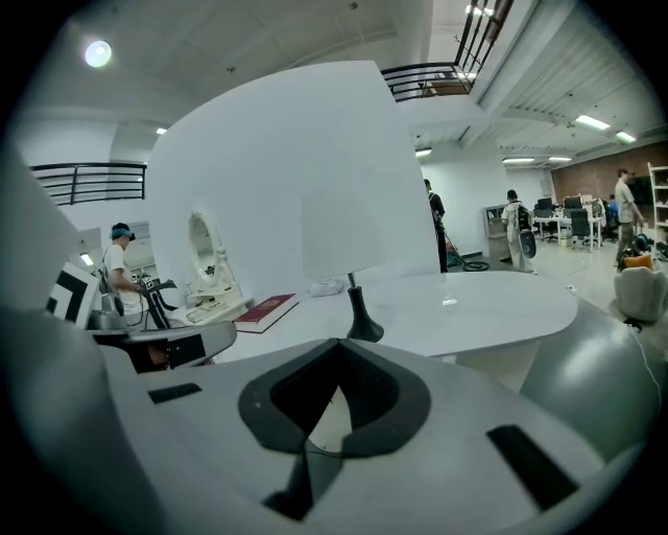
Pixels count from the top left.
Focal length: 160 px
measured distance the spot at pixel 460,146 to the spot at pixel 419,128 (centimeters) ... 124.1
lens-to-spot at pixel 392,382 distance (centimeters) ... 5.9
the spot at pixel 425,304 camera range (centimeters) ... 45.3
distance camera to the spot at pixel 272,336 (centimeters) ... 49.1
